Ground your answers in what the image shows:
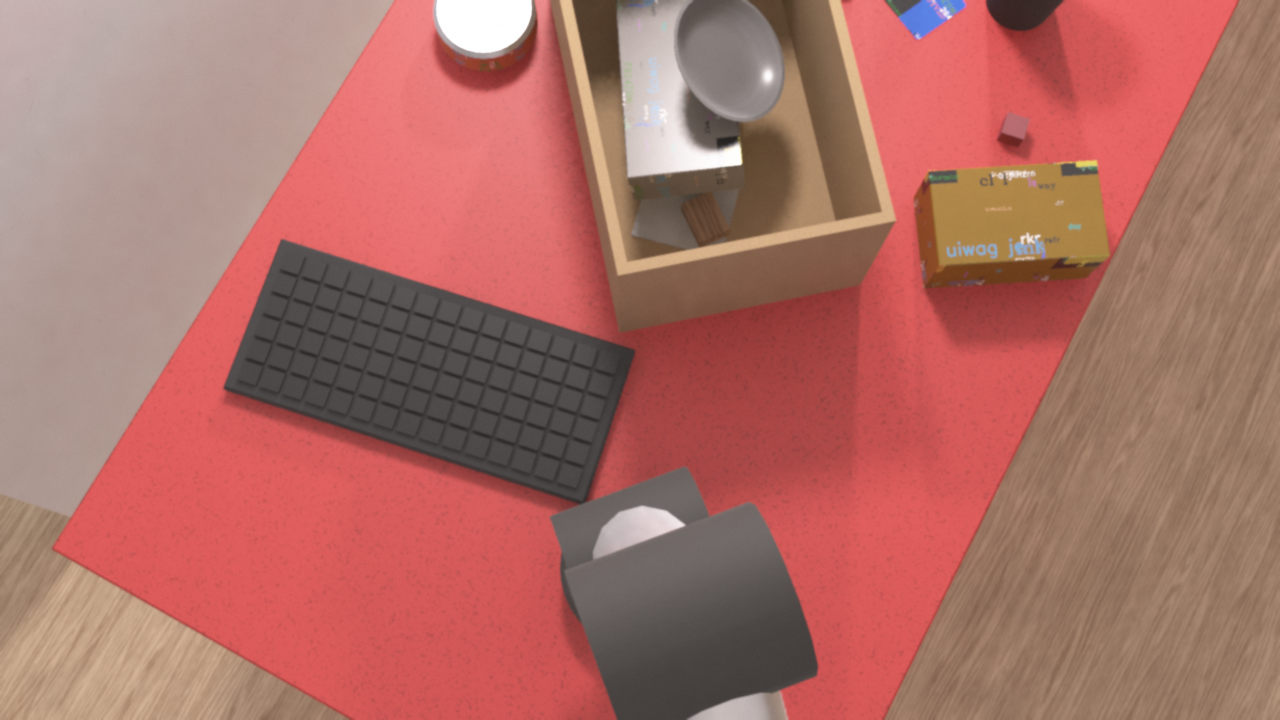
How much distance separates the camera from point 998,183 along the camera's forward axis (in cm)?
119.4

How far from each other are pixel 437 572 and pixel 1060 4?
2.234 ft

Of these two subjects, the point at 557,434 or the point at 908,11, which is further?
the point at 908,11

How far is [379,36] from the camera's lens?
50.77 inches

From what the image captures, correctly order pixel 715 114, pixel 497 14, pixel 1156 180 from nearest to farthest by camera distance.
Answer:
1. pixel 715 114
2. pixel 497 14
3. pixel 1156 180

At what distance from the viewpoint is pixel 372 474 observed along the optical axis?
1.209m

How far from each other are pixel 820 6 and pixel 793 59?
5.39 inches

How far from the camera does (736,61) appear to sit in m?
1.188

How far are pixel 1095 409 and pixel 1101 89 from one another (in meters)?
0.681

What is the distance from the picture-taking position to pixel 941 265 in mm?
1180

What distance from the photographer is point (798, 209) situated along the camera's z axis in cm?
125.5

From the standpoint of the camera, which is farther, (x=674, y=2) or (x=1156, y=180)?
(x=1156, y=180)

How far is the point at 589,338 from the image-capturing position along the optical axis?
121.9 centimetres

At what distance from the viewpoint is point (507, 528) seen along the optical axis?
1.200 m

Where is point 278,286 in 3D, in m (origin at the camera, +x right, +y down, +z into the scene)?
(-0.289, -0.059, 1.224)

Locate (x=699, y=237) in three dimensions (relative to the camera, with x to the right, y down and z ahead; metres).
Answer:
(0.048, -0.098, 1.229)

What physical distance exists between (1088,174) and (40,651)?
1314 millimetres
